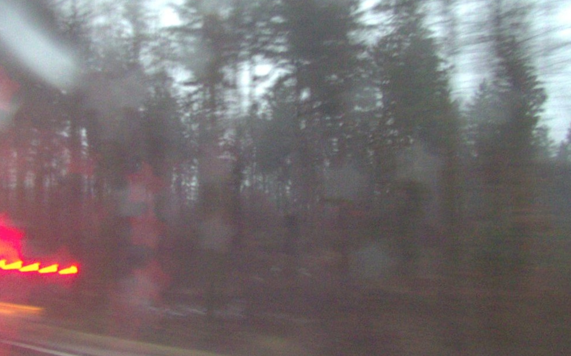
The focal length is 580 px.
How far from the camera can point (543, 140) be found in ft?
39.4

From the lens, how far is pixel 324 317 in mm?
12264

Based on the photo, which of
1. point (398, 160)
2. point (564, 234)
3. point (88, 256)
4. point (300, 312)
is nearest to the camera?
point (88, 256)

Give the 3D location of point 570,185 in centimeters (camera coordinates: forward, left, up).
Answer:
(1539, -661, -23)

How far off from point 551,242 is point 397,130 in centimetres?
392

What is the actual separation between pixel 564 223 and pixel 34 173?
1962 centimetres

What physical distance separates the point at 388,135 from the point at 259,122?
15.8ft

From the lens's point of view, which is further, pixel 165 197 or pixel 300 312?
pixel 165 197

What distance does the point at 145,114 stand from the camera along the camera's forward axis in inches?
1334

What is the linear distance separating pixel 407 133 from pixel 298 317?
5150 mm

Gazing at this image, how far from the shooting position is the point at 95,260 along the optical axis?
4.24 metres

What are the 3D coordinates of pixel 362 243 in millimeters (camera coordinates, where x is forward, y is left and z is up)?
(17274, -2109, -1845)

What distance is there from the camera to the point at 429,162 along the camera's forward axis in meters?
12.9

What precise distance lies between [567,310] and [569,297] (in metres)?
0.86

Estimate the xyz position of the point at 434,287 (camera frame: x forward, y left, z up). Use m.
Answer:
(10.22, -2.41, -1.79)

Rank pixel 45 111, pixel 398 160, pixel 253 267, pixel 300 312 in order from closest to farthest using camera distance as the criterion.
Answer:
pixel 300 312 < pixel 253 267 < pixel 398 160 < pixel 45 111

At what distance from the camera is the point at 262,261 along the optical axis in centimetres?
1184

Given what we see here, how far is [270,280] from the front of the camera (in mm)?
11944

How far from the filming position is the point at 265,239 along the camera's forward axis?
23080mm

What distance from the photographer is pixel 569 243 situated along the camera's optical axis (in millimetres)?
15138

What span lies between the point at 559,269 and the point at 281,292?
738 cm

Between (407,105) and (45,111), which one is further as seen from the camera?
(45,111)

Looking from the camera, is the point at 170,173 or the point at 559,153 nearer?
the point at 559,153
